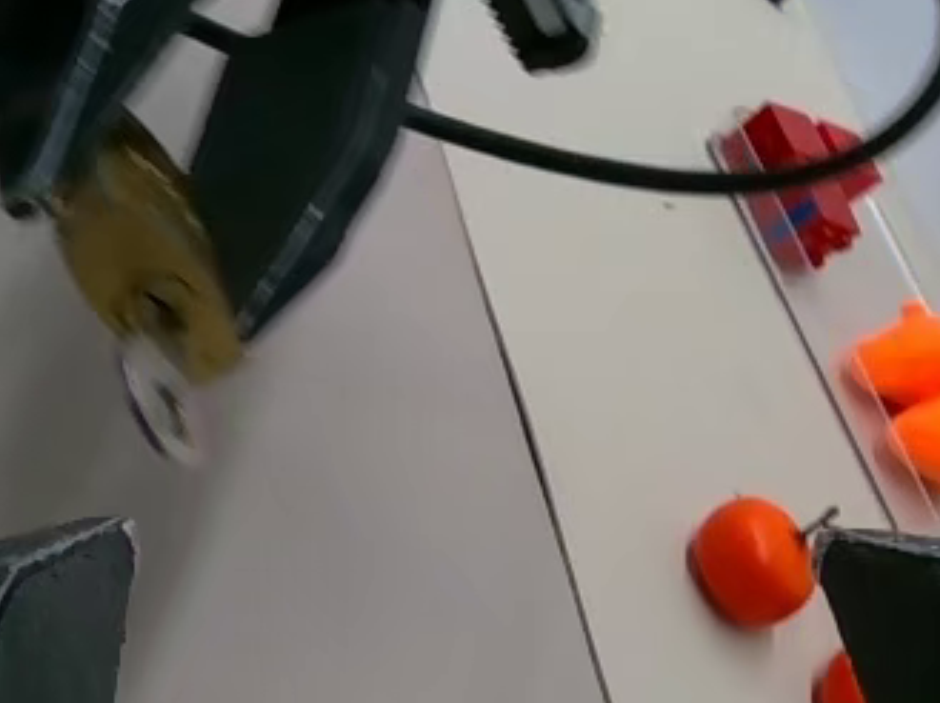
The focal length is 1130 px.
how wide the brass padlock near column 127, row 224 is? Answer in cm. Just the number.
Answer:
1.4
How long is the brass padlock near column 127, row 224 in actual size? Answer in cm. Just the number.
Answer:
2.4
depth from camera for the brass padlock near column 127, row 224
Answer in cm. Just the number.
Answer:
10.7
